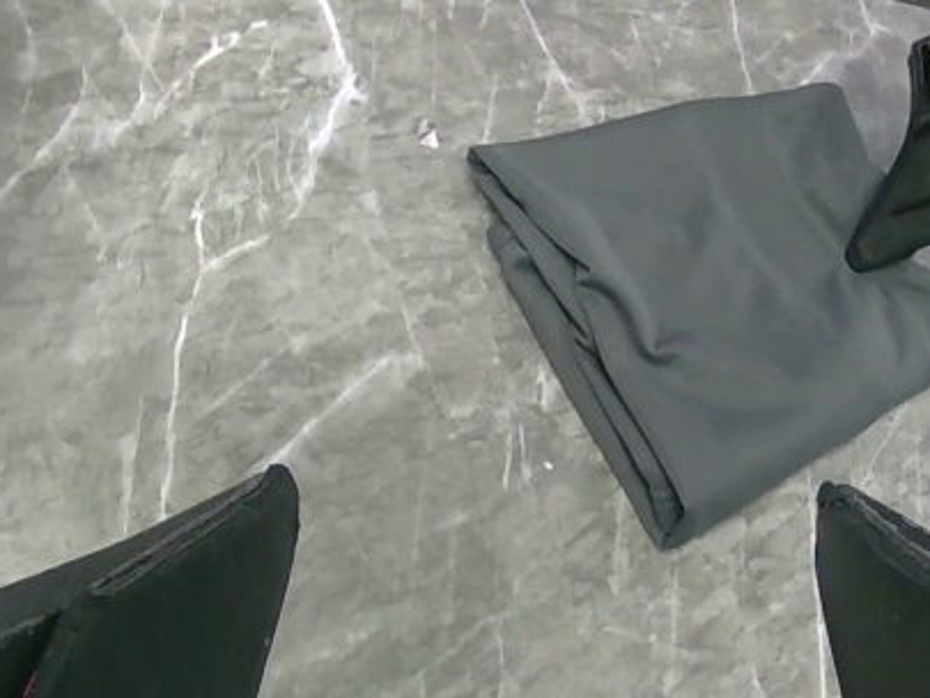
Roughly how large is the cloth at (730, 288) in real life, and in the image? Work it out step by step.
Physical size ≈ 19.3 cm
Endpoints: (633, 118), (824, 453)
Size in pixels = √((824 - 633)² + (453 - 118)²) = 386 px
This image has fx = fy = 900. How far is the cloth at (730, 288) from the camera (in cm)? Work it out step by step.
Depth = focal length × physical size / size in pixels = 900 × 19.3 / 386 = 45.0 cm
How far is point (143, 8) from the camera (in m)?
0.369
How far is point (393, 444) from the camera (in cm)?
35.2
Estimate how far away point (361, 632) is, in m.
0.322
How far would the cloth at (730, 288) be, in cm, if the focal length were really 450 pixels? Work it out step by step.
Depth = focal length × physical size / size in pixels = 450 × 19.3 / 386 = 22.5 cm
